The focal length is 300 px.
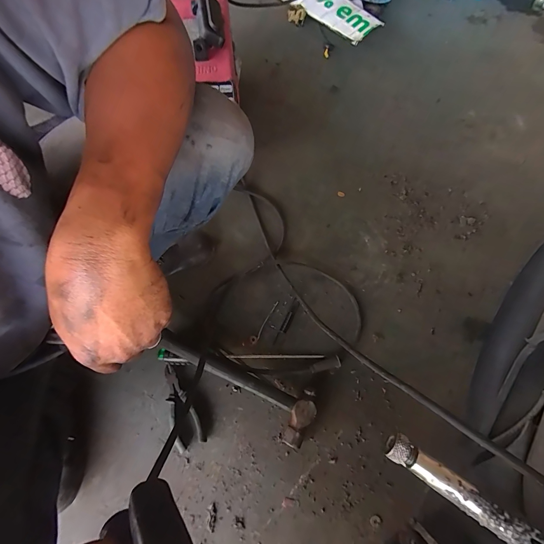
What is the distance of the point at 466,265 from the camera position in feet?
2.240

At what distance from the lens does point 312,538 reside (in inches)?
21.07

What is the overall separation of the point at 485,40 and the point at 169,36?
111.9cm

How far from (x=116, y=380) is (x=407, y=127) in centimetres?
90.4

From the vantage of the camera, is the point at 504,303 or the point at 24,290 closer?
the point at 24,290

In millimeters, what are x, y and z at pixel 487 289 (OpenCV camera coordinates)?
(475, 39, 669)

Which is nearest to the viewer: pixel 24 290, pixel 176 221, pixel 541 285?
pixel 24 290

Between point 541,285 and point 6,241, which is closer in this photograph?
point 6,241

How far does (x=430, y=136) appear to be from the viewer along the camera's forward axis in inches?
30.57

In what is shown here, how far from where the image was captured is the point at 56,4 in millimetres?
189

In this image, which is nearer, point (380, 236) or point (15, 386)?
point (15, 386)

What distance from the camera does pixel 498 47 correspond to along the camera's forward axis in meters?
0.913

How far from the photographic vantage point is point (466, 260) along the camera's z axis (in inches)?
27.06

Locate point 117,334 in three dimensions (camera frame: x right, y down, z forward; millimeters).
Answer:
(-111, 45, 218)

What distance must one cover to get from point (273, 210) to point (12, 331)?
538 millimetres

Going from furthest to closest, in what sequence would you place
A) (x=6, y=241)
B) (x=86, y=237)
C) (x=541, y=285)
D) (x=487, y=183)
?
(x=487, y=183) > (x=541, y=285) > (x=6, y=241) > (x=86, y=237)

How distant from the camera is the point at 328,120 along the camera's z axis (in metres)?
0.809

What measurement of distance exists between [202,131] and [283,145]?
1.662 ft

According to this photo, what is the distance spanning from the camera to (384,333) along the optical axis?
25.25 inches

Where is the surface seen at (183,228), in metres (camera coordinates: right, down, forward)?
(-0.112, -0.056, 0.386)

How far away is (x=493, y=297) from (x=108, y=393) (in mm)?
828

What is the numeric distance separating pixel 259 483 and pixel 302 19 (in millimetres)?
1210

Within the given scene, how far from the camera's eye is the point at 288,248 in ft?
2.268
